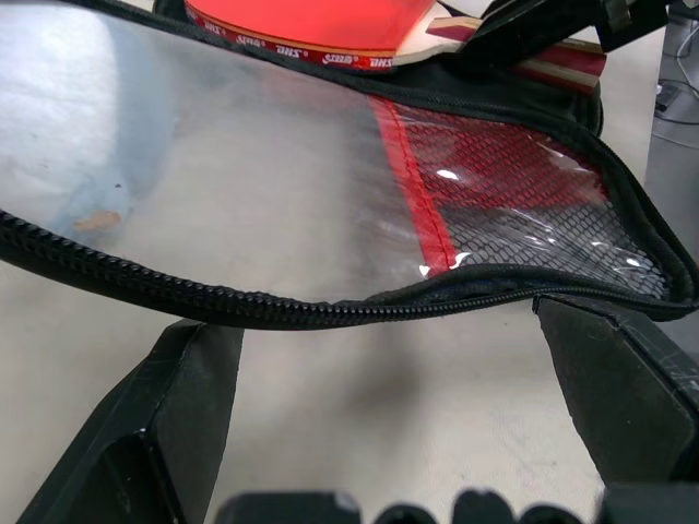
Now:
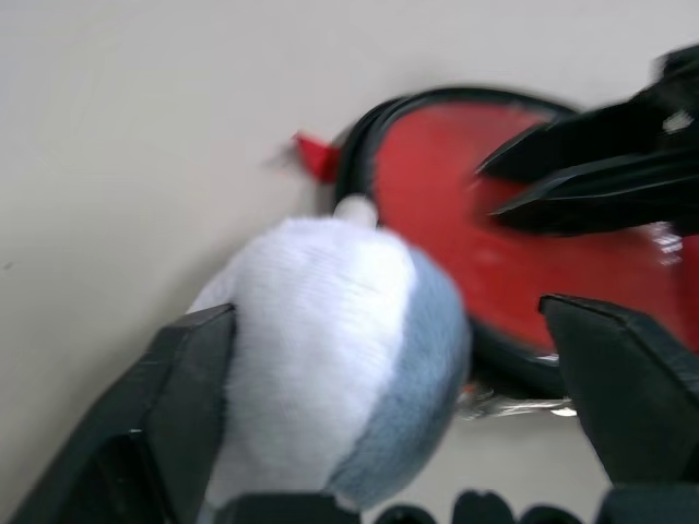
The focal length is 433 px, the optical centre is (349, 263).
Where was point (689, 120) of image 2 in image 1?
out of view
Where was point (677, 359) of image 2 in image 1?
on the gripper
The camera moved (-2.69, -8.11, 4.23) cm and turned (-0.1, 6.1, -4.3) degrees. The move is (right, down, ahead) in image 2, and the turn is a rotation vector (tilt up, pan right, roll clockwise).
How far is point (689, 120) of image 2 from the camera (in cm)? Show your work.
Same point in image 1: out of view, so can't triangulate
Depth by eye: about 14.0 cm
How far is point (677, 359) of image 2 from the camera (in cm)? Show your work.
Same point in image 1: it moves with the camera, so can't triangulate
Depth by eye: about 6.6 cm
